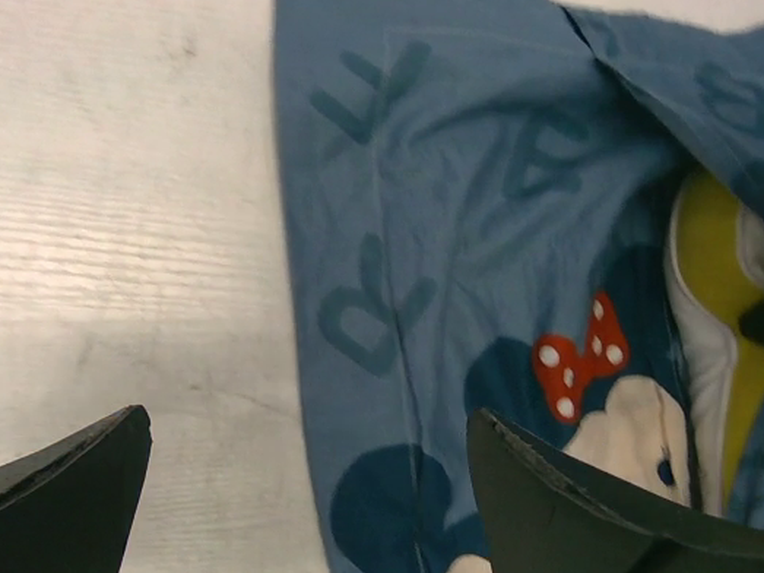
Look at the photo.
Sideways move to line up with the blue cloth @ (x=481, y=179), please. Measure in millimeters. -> Should be 79 millimetres to the right.
